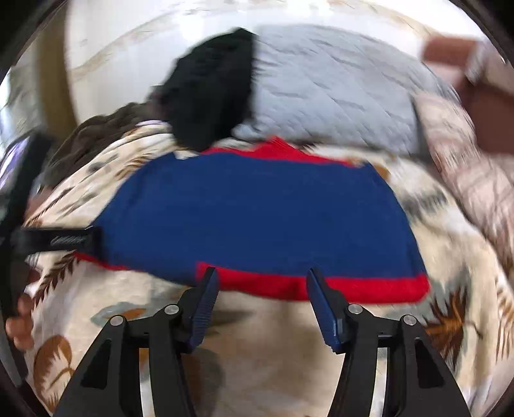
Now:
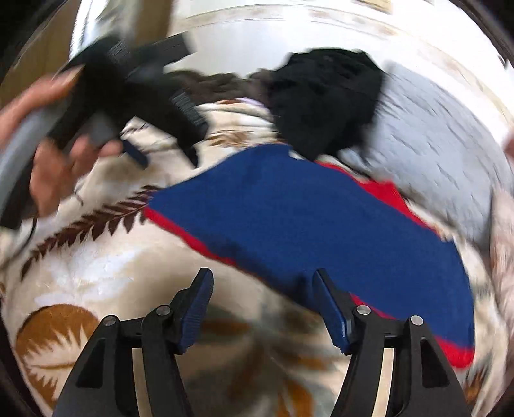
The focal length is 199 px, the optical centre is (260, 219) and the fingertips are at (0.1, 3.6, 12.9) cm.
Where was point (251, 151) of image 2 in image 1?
[142, 171]
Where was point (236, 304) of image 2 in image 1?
[135, 296]
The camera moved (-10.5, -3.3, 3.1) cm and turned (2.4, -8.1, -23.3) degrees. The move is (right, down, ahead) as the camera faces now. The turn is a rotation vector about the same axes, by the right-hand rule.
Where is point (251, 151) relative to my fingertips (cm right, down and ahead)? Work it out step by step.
In image 1: (142, 171)
Lens distortion: too large to triangulate
Depth by eye ≈ 26.5 cm
Right of the camera ≈ -1.3 cm
Down from the camera ≈ -9.5 cm
Offset = (right, down, depth) - fingertips = (-1.3, -9.5, 26.5) - (0.1, 3.6, 12.9) = (-1.4, -13.1, 13.6) cm
Between the fingers? no
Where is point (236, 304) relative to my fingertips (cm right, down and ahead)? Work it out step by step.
In image 1: (135, 296)
Lens distortion: too large to triangulate
Depth by eye ≈ 14.2 cm
Right of the camera ≈ -1.8 cm
Down from the camera ≈ 6.5 cm
Offset = (right, down, depth) - fingertips = (-1.8, 6.5, 14.2) - (0.1, 3.6, 12.9) = (-1.9, 2.9, 1.3) cm
Between the fingers? no
